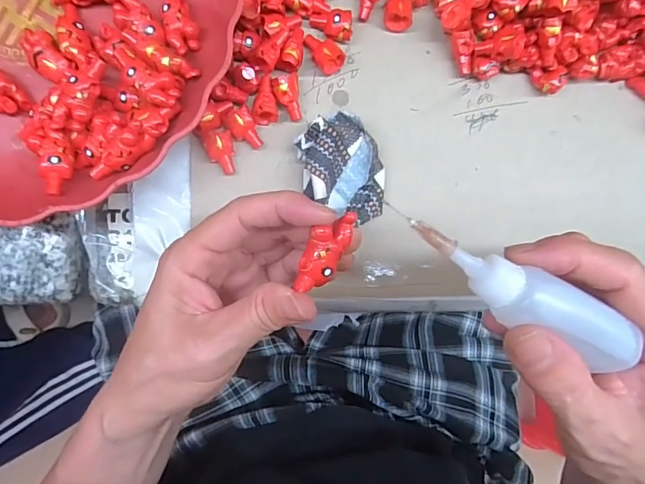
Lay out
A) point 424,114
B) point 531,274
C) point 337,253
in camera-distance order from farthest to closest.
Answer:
point 424,114 → point 337,253 → point 531,274

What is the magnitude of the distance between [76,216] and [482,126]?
9.87 inches

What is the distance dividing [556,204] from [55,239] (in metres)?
0.304

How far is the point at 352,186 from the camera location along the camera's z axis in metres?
0.263

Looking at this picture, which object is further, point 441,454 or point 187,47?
point 441,454

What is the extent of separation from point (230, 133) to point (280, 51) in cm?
5.4

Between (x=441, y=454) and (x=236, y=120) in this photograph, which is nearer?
(x=236, y=120)

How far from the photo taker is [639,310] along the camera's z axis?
0.162m

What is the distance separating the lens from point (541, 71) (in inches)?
10.74

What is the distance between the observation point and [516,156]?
0.279m

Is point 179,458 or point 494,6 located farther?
point 179,458

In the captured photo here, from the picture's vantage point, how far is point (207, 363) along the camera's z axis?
18.7 cm

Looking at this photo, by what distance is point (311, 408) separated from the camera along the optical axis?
37.3 centimetres

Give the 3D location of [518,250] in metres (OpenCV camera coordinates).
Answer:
(0.074, 0.003, 0.168)

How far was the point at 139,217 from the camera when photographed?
0.260m

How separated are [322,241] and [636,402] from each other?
137mm

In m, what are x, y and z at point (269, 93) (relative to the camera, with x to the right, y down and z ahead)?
(-0.031, -0.086, 0.258)

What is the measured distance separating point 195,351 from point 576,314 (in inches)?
5.77

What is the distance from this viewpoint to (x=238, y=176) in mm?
267

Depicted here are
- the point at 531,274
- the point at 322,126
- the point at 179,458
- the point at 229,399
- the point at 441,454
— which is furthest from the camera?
the point at 229,399

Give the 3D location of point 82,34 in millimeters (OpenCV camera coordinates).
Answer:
(-132, -114, 244)

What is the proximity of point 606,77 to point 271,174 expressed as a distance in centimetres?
21.4

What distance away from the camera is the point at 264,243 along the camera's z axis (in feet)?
0.706
